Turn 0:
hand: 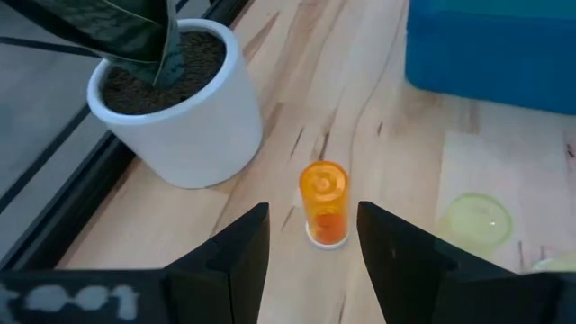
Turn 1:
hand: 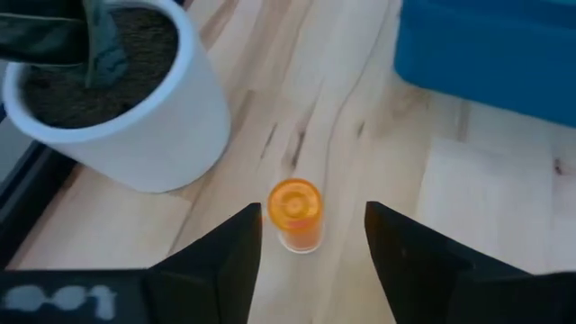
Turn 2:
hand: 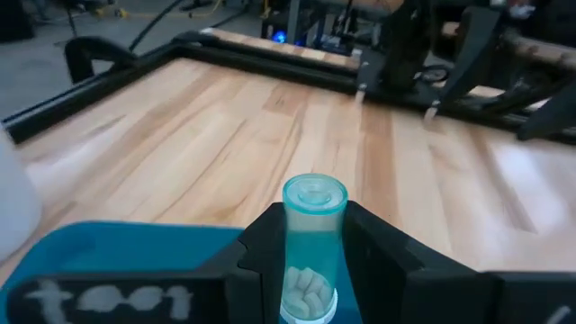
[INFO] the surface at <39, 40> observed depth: 2.40m
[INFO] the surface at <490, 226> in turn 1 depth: 0.16m
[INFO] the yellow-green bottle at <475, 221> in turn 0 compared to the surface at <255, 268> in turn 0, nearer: the surface at <255, 268> in turn 0
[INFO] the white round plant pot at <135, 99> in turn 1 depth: 0.13m
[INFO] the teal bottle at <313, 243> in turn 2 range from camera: 0.10m
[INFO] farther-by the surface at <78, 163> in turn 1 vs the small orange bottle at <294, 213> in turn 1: 0.08m
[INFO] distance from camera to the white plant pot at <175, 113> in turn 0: 0.15m
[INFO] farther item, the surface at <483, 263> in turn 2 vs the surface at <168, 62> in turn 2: the surface at <168, 62> in turn 2
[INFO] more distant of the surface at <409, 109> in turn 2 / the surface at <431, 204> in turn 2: the surface at <409, 109> in turn 2
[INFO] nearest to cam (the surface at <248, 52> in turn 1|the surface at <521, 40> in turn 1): the surface at <521, 40> in turn 1
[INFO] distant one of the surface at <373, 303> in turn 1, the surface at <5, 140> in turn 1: the surface at <5, 140> in turn 1
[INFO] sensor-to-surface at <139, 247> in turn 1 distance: 0.18m
